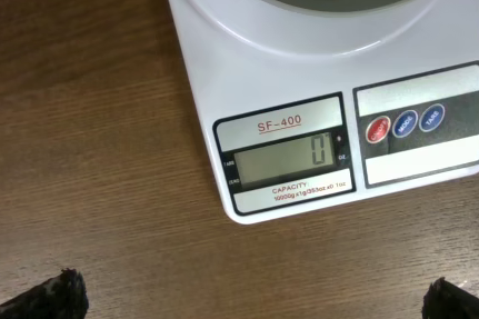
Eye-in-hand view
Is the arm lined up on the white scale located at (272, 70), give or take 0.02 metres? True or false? false
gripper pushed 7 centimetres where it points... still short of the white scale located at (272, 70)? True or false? true
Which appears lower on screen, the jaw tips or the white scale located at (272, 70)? the jaw tips
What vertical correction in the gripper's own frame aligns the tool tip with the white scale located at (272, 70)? 0.038 metres up
